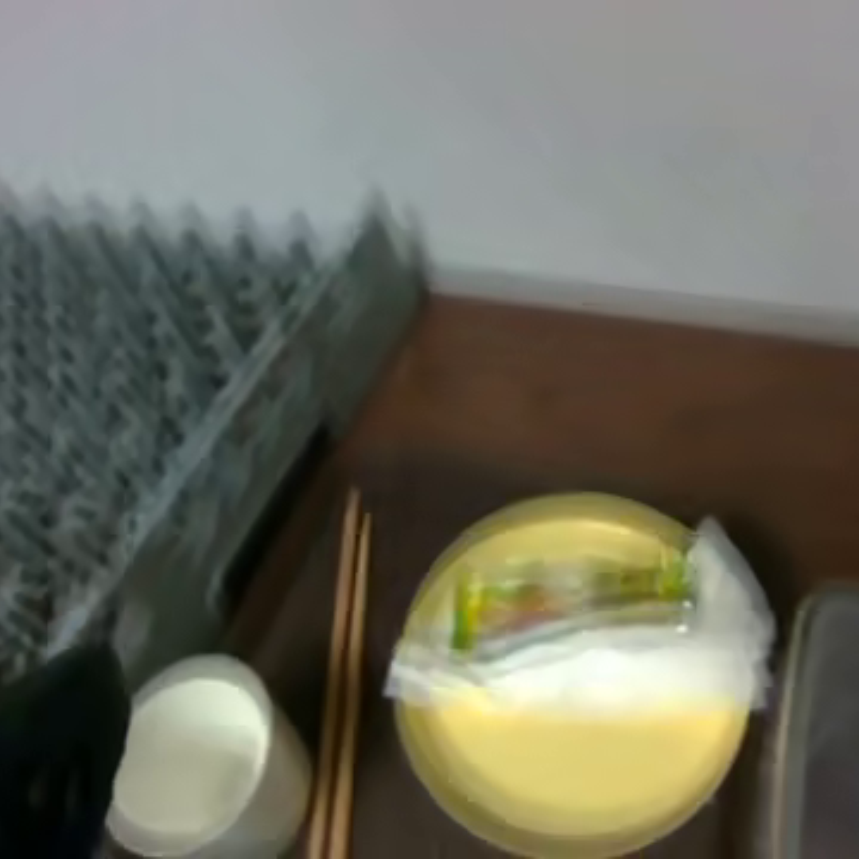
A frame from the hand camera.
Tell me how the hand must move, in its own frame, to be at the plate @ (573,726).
Right 1.5 inches / down 9.5 inches / forward 9.2 inches.
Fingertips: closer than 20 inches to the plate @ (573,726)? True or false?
True.
